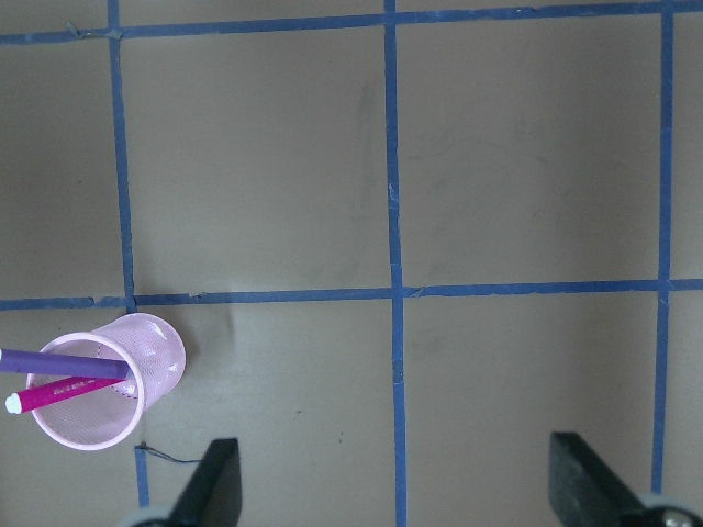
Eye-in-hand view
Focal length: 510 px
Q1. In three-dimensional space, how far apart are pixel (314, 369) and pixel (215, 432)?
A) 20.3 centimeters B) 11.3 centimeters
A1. B

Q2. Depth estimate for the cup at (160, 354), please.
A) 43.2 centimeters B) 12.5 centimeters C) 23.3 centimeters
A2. A

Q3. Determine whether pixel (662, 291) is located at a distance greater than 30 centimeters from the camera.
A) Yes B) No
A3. A

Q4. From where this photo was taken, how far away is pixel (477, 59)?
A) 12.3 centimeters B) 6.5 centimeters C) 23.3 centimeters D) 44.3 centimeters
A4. D

